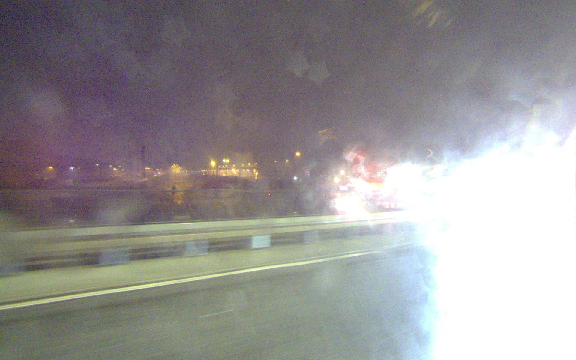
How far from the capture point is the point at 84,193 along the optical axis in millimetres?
6925

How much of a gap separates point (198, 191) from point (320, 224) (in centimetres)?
364

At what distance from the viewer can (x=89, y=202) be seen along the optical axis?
693 centimetres

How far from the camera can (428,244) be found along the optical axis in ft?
24.8

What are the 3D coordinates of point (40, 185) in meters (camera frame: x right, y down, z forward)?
(-5.38, 0.06, 6.36)

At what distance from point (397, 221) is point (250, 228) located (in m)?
6.20

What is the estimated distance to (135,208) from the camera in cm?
747

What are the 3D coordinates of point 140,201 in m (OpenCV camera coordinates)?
(-3.83, 0.47, 7.55)

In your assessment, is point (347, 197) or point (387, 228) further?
point (347, 197)

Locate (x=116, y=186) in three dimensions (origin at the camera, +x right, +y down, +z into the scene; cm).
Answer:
(-429, 11, 731)

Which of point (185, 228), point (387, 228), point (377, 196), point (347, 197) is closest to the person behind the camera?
point (185, 228)

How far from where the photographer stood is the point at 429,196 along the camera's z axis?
14.6m

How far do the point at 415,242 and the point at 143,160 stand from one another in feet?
185

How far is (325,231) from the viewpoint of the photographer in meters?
8.06

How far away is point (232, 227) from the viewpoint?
5.71 meters

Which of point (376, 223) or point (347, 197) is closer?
point (376, 223)

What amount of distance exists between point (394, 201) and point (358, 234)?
19.4ft

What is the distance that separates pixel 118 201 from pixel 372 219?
641cm

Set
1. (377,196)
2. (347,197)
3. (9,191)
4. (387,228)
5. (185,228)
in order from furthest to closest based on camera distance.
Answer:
1. (377,196)
2. (347,197)
3. (387,228)
4. (9,191)
5. (185,228)

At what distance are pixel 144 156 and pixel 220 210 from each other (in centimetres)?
5313

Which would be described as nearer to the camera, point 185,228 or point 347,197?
point 185,228

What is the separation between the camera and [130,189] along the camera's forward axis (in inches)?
289

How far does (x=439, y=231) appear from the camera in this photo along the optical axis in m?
8.88
